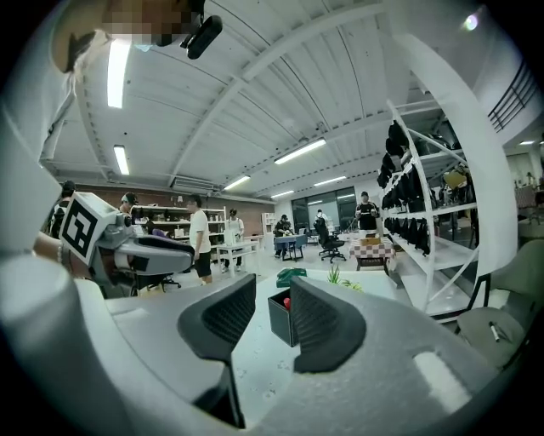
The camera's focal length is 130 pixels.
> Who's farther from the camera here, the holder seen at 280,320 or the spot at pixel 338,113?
The spot at pixel 338,113.
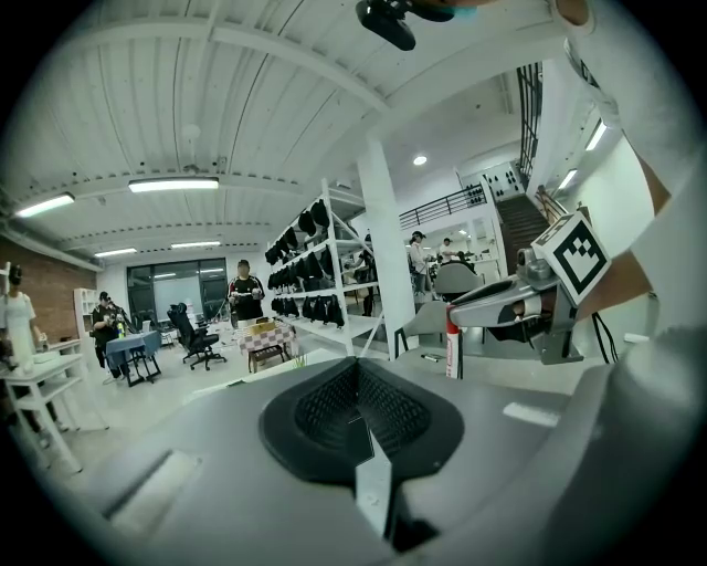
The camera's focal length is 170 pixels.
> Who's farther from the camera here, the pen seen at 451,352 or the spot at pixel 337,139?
The spot at pixel 337,139.
